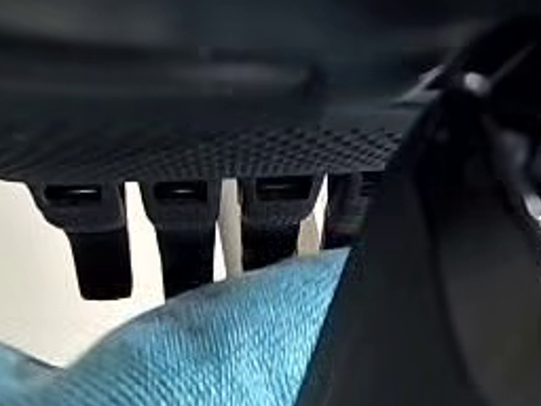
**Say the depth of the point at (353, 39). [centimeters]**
6.5cm

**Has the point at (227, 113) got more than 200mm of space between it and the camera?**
no

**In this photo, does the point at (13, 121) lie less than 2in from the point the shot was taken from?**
no

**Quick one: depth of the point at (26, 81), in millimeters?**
65mm

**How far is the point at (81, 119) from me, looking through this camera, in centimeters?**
7.5cm

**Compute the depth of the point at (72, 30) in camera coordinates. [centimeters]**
6.1cm

